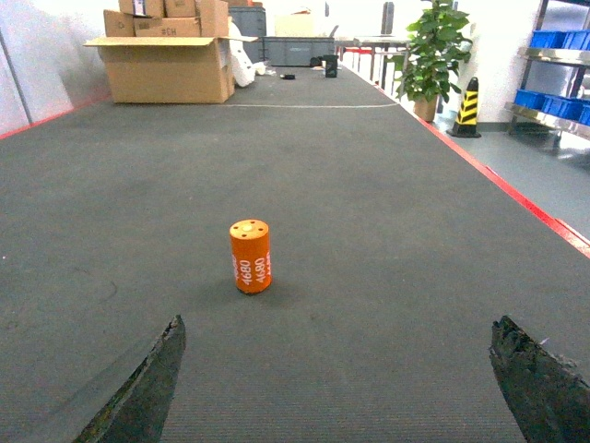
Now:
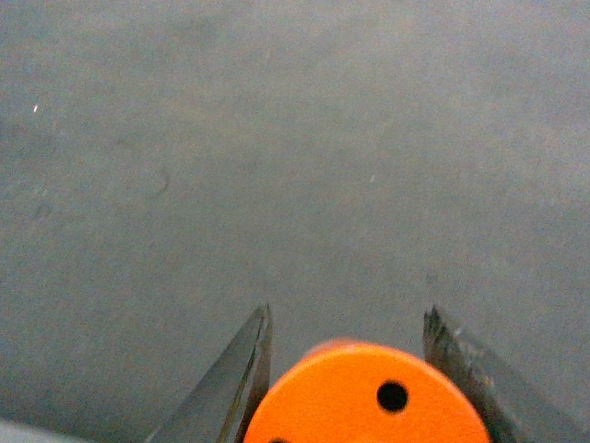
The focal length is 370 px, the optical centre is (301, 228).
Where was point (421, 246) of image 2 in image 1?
[305, 298]
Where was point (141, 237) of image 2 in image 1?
[95, 327]
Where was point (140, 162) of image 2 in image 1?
[93, 280]
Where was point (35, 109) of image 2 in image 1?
[4, 257]
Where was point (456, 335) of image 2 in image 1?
on the gripper
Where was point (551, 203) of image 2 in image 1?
[394, 258]
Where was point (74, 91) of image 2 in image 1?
[36, 242]
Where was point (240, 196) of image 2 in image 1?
[172, 289]
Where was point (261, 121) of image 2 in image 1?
[187, 240]
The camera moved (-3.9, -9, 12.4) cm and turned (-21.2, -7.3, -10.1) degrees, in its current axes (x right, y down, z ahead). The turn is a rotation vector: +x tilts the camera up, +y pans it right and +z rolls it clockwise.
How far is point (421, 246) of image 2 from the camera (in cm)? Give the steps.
Match in image 1: (305, 298)
Lens distortion: small
With the camera's turn undone = (305, 298) rotated by (21.2, 7.3, 10.1) degrees = (352, 164)
Parallax in y = 164 - 246 = -82 px
Pixels from centre = 164 - 228 = -64 px
Depth = (focal length * move down - pixels from centre * move ahead) / parallax = (370 * (-9) - (-64) * 12.4) / (-82) = (-3330 - (-793.6)) / (-82) = -2536.4 / (-82) = 30.9 cm
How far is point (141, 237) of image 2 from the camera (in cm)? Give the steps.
Match in image 1: (95, 327)
Lens distortion: small
With the camera's turn undone = (95, 327) rotated by (21.2, 7.3, 10.1) degrees = (154, 156)
Parallax in y = 156 - 237 = -81 px
Pixels from centre = 156 - 228 = -72 px
Depth = (focal length * move down - pixels from centre * move ahead) / parallax = (370 * (-9) - (-72) * 12.4) / (-81) = (-3330 - (-892.8)) / (-81) = -2437.2 / (-81) = 30.1 cm
